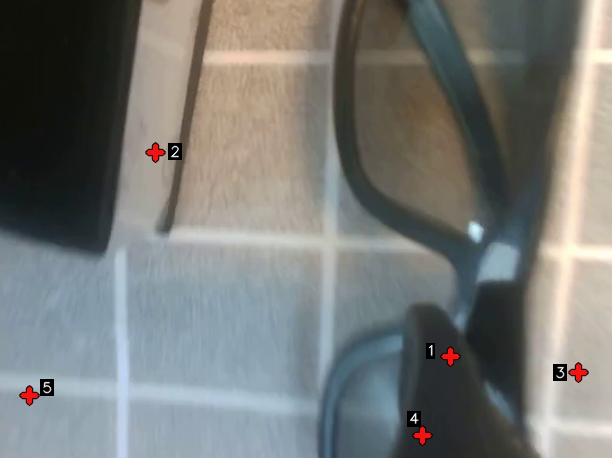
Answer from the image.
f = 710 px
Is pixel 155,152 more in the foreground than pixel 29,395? Yes
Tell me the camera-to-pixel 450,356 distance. Approximately 97 millimeters
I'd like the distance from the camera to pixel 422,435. Approximately 78 millimeters
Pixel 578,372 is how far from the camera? Approximately 164 millimeters
